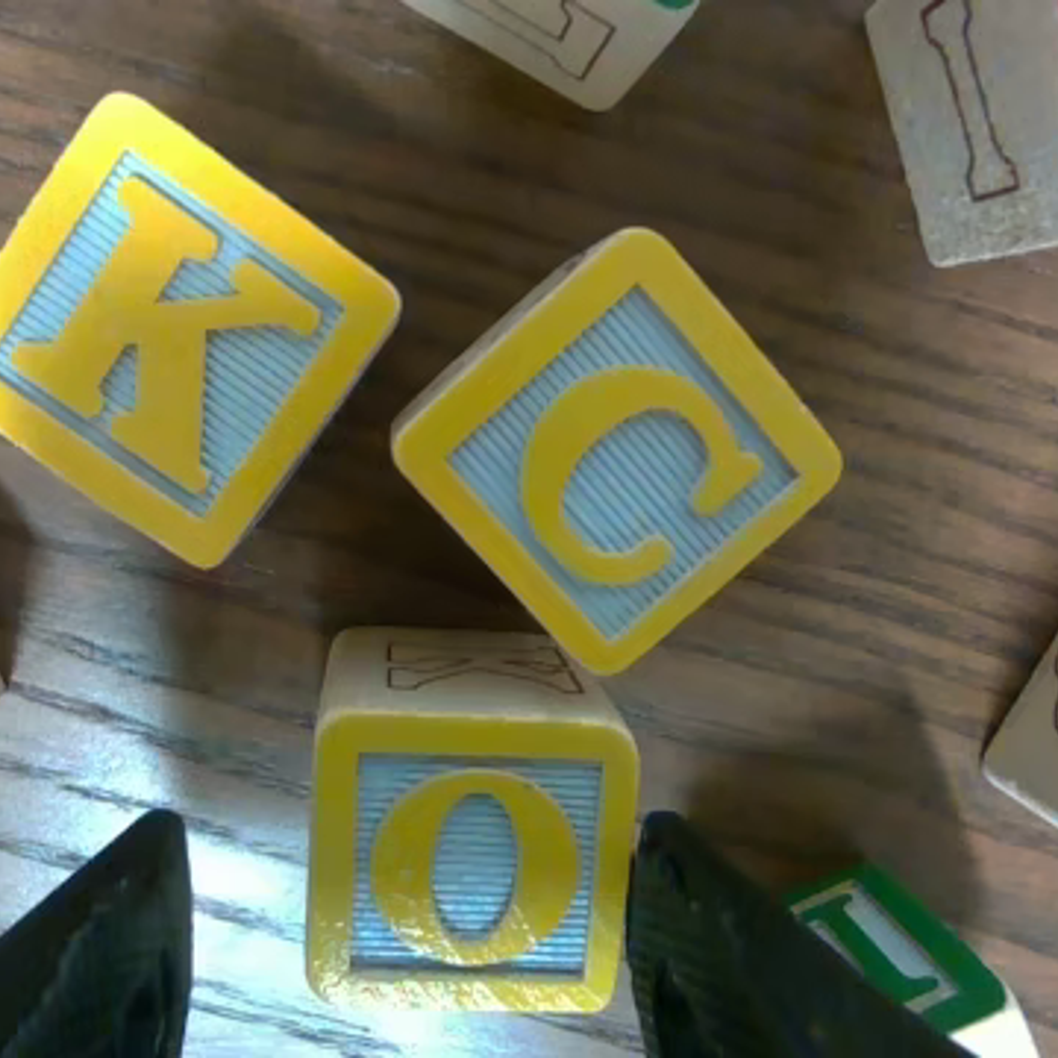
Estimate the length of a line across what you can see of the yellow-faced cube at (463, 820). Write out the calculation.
Actual size ≈ 3.0 cm
Edges: (312, 813), (632, 828)
Size in pixels = √((632 - 312)² + (828 - 813)²) = 320 px
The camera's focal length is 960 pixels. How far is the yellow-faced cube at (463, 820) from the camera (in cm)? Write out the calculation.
Depth = focal length × actual size / size in pixels = 960 × 3.0 / 320 = 9.0 cm
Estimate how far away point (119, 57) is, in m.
0.11
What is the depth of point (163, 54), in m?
0.11
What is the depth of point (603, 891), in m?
0.09
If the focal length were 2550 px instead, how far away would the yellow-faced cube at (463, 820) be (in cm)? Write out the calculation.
Depth = focal length × actual size / size in pixels = 2550 × 3.0 / 320 = 23.9 cm
